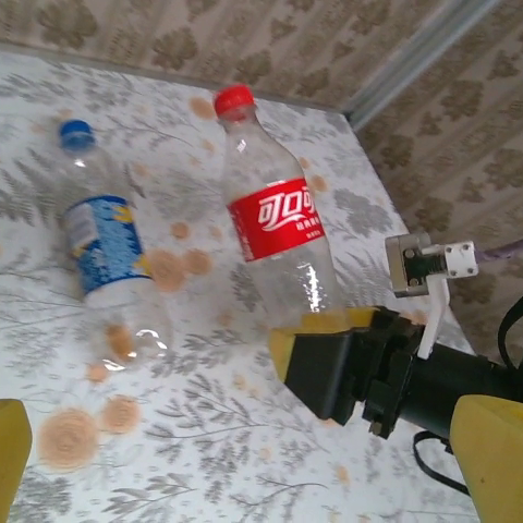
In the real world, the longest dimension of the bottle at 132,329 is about 22.8 centimeters.
